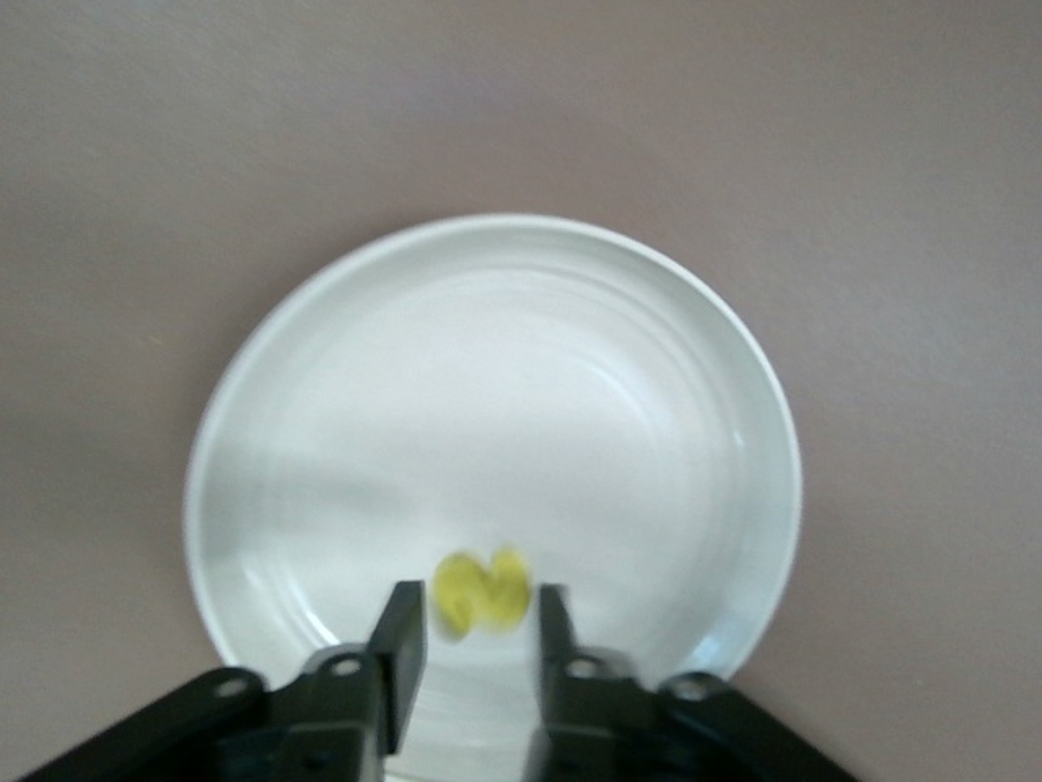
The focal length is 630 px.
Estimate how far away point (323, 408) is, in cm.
20.1
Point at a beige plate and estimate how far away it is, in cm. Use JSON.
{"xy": [328, 424], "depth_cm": 20.2}
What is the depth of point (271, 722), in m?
0.109
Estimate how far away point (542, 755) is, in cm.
8.9
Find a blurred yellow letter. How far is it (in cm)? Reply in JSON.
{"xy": [484, 595], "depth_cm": 21.8}
